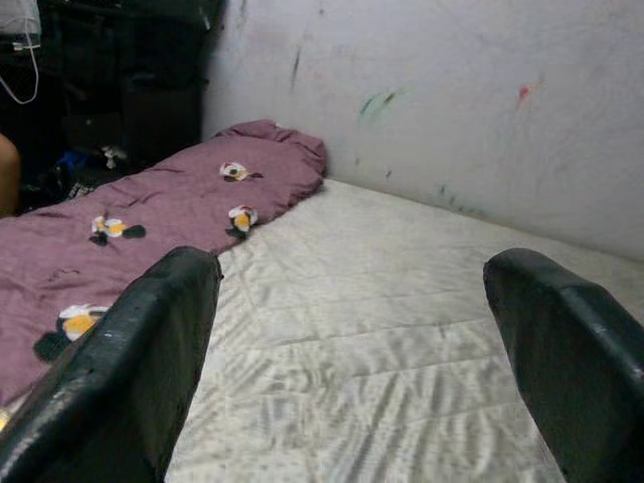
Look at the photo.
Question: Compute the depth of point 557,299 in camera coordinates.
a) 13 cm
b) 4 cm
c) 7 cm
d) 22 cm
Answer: c

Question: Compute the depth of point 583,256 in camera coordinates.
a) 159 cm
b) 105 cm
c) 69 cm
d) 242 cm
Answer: b

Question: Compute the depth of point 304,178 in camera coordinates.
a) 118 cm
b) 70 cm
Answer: a

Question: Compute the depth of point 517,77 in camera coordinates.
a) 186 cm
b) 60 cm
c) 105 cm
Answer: c

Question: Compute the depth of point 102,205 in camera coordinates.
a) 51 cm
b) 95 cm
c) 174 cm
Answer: b

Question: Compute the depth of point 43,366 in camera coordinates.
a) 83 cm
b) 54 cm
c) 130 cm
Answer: b

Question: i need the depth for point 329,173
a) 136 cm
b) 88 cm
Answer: a

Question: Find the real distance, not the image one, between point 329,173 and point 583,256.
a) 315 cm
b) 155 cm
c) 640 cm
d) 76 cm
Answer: d

